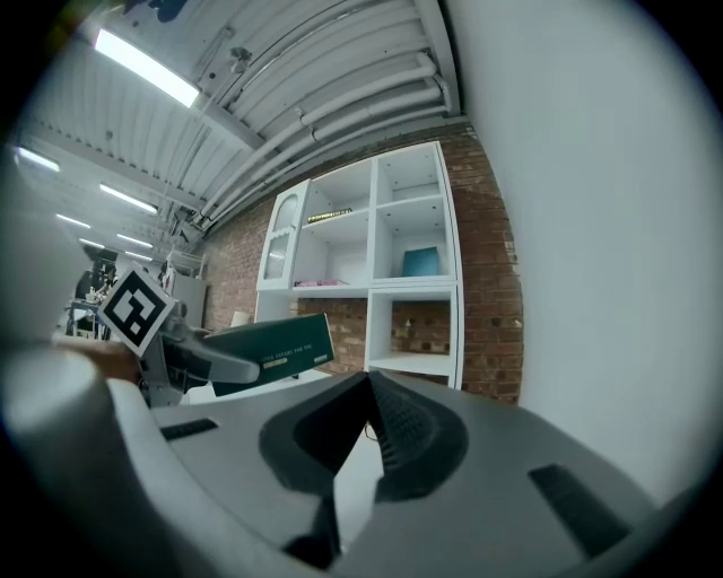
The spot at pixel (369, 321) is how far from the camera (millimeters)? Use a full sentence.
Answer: The estimated depth of the spot at pixel (369, 321) from the camera is 562 millimetres.
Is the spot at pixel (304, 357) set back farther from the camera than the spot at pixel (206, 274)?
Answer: No
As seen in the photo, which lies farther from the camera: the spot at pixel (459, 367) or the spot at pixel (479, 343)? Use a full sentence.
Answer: In terms of distance to the camera, between the spot at pixel (459, 367) and the spot at pixel (479, 343) the larger belongs to the spot at pixel (479, 343).
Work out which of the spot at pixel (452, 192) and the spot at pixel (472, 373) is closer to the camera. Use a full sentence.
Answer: Between the spot at pixel (452, 192) and the spot at pixel (472, 373), the one closer to the camera is the spot at pixel (472, 373).
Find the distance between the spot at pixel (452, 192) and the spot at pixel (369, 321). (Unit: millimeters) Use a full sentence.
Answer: The direct distance between the spot at pixel (452, 192) and the spot at pixel (369, 321) works out to 850 millimetres.
